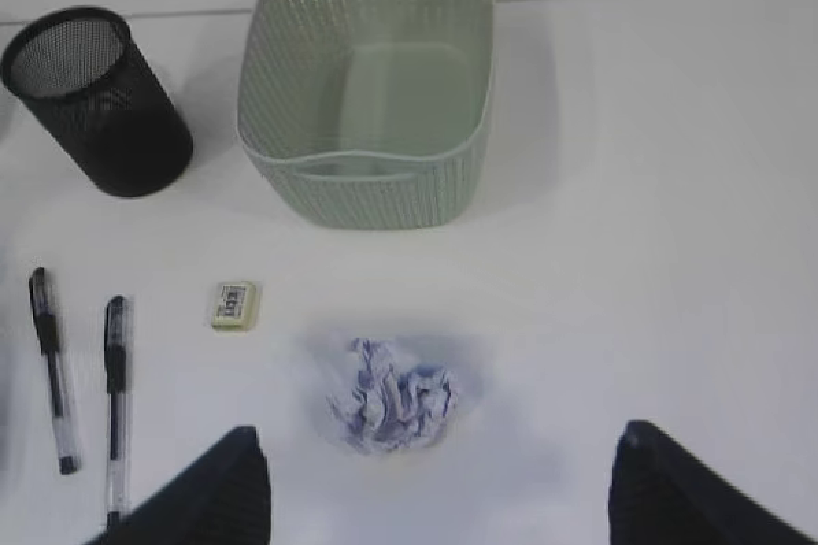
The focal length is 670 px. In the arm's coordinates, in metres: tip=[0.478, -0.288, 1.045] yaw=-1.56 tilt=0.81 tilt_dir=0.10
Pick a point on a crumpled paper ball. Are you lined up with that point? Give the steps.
Crumpled paper ball: pixel (391, 395)
Going straight down, the gripper lands at: (471, 530)
Offset right in the image ≈ -0.040 m
Offset up in the image ≈ 0.068 m
Image right, in the arm's axes = (cos(yaw), sin(yaw)) = (cos(-1.56), sin(-1.56)) = (0.011, -1.000)
Image up, in the arm's axes = (-sin(yaw), cos(yaw)) = (1.000, 0.011)
Move = offset right · image right + offset up · image up = -0.040 · (0.011, -1.000) + 0.068 · (1.000, 0.011) = (0.068, 0.041) m
Target = tip + move = (0.478, -0.288) + (0.068, 0.041) = (0.546, -0.247) m
Distance to move = √(0.068² + 0.041²) = 0.079 m
Lined up (within 0.02 m)? 0.079 ≥ 0.02, so no
